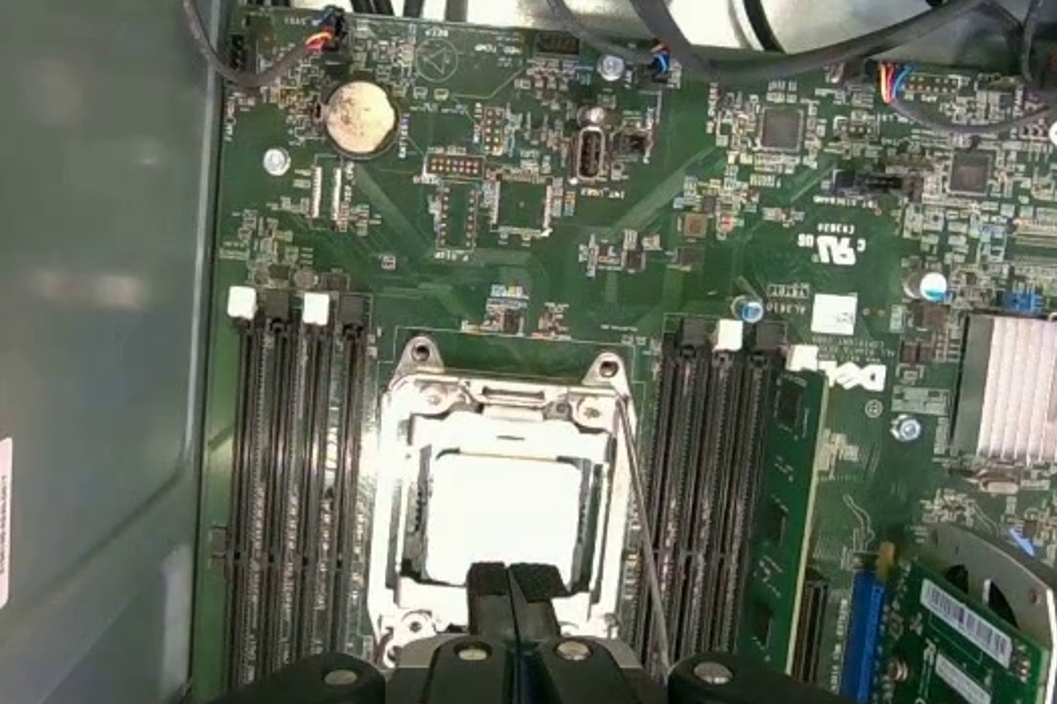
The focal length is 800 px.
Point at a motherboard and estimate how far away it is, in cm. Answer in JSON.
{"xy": [521, 265], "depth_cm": 24.0}
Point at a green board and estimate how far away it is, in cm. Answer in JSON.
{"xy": [462, 235], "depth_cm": 23.9}
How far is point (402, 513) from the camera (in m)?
0.239
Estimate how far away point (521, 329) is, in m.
0.241
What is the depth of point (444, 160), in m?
0.237
